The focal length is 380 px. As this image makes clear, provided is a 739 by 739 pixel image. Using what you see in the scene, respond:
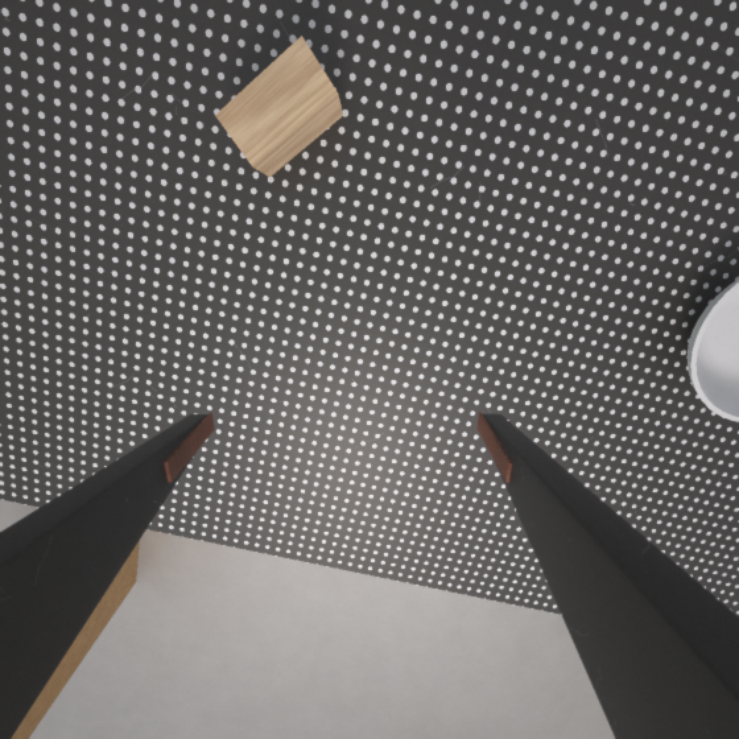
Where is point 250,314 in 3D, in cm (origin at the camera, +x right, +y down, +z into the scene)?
(-7.6, -3.5, 24.5)

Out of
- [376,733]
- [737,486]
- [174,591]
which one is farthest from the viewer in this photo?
[376,733]

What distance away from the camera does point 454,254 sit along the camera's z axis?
0.232 m

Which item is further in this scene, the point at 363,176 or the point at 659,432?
the point at 659,432

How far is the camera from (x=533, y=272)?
235 millimetres

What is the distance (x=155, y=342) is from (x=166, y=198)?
8.9cm

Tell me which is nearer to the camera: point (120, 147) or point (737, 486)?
point (120, 147)

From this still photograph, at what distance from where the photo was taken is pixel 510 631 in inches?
58.46

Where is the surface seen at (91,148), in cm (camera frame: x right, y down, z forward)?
(-15.6, -12.4, 21.5)

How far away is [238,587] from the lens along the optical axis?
142.3cm

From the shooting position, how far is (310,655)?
60.45 inches

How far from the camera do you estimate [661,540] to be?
30.0 cm

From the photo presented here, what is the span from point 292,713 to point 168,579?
0.850 meters

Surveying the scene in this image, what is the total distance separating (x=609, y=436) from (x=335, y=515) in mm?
207

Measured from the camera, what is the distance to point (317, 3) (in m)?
0.193

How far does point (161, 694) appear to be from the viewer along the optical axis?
1619 mm

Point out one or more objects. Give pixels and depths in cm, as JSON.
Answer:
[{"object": "block", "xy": [281, 110], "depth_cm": 17.9}]

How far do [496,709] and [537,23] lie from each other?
2.218 meters
